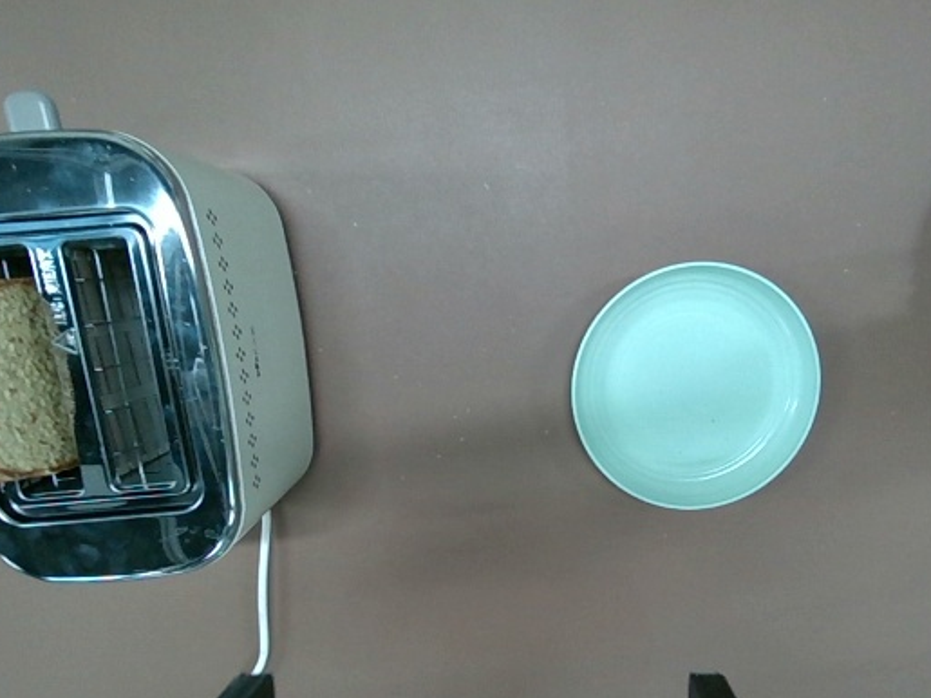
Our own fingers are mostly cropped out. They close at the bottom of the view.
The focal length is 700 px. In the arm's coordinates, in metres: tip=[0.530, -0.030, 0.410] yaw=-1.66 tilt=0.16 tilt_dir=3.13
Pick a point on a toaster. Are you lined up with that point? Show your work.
Toaster: pixel (154, 254)
Spot straight below the gripper: (508, 376)
Gap right in the picture: about -0.182 m
Gap up in the picture: about 0.102 m
Picture right, in the arm's axes = (cos(yaw), sin(yaw)) = (cos(-1.66), sin(-1.66)) = (-0.089, -0.996)
Picture up, in the arm's axes = (-sin(yaw), cos(yaw)) = (0.996, -0.089)
Move = gap right * picture right + gap up * picture up = -0.182 * (-0.089, -0.996) + 0.102 * (0.996, -0.089) = (0.118, 0.172) m
Target = tip + move = (0.530, -0.030) + (0.118, 0.172) = (0.648, 0.142) m
Distance to move = sqrt(0.118^2 + 0.172^2) = 0.209 m
Lined up (within 0.02 m)? 0.209 >= 0.02, so no
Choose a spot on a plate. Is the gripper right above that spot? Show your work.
Plate: pixel (696, 366)
Spot straight below the gripper: (508, 376)
Gap right in the picture: about 0.152 m
Gap up in the picture: about 0.006 m
Picture right, in the arm's axes = (cos(yaw), sin(yaw)) = (cos(-1.66), sin(-1.66)) = (-0.089, -0.996)
Picture up, in the arm's axes = (-sin(yaw), cos(yaw)) = (0.996, -0.089)
Move = gap right * picture right + gap up * picture up = 0.152 * (-0.089, -0.996) + 0.006 * (0.996, -0.089) = (-0.008, -0.152) m
Target = tip + move = (0.530, -0.030) + (-0.008, -0.152) = (0.522, -0.182) m
Distance to move = sqrt((-0.008)^2 + (-0.152)^2) = 0.152 m
Lined up (within 0.02 m)? 0.152 >= 0.02, so no
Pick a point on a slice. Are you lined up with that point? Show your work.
Slice: pixel (9, 429)
Spot straight below the gripper: (508, 376)
Gap right in the picture: about -0.260 m
Gap up in the picture: about 0.014 m (measured in the arm's xy plane; from this camera angle, the point appears below the landing spot)
Picture right, in the arm's axes = (cos(yaw), sin(yaw)) = (cos(-1.66), sin(-1.66)) = (-0.089, -0.996)
Picture up, in the arm's axes = (-sin(yaw), cos(yaw)) = (0.996, -0.089)
Move = gap right * picture right + gap up * picture up = -0.260 * (-0.089, -0.996) + 0.014 * (0.996, -0.089) = (0.037, 0.258) m
Target = tip + move = (0.530, -0.030) + (0.037, 0.258) = (0.567, 0.228) m
Distance to move = sqrt(0.037^2 + 0.258^2) = 0.261 m
Lined up (within 0.02 m)? 0.261 >= 0.02, so no
